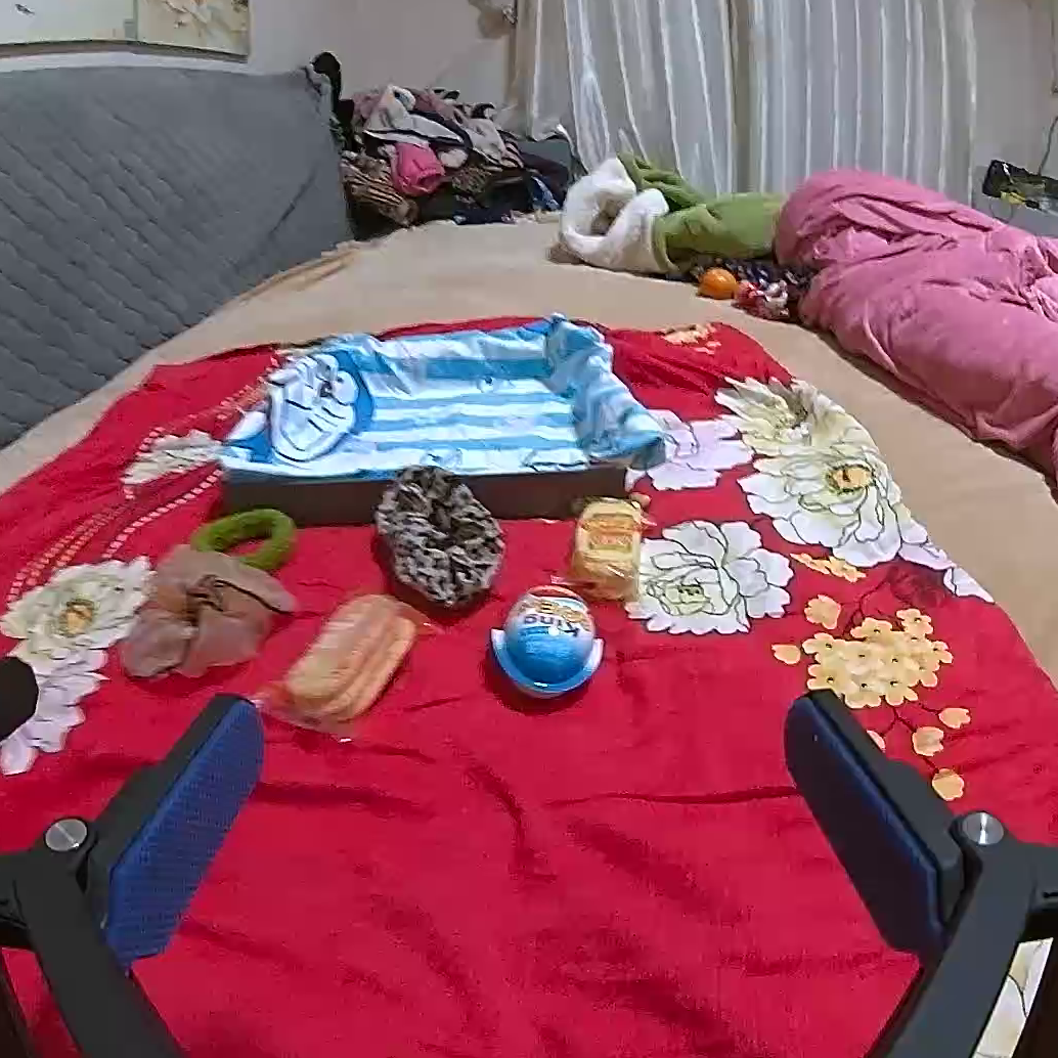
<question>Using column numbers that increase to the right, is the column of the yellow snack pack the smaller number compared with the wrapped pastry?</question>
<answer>no</answer>
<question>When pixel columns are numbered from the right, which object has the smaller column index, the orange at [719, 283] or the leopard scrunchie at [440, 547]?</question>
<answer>the orange</answer>
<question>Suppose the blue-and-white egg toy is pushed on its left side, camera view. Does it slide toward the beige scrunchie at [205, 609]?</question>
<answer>no</answer>
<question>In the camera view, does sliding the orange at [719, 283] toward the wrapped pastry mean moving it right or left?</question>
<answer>left</answer>
